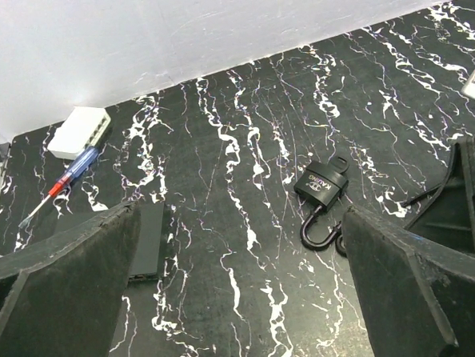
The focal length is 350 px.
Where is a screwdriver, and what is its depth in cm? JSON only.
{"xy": [88, 156], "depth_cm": 57.3}
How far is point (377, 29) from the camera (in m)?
0.660
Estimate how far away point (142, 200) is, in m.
0.514
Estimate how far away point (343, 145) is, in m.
0.509
